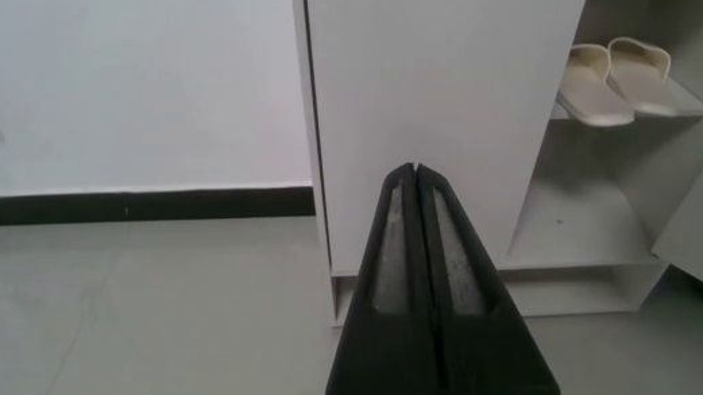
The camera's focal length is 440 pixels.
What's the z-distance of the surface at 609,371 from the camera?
about 652 mm
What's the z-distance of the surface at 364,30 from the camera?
about 384 mm
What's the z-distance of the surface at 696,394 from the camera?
about 623 mm
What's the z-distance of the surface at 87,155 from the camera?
about 812 mm
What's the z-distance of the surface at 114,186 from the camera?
about 856 mm
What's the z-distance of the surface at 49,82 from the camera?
about 722 mm
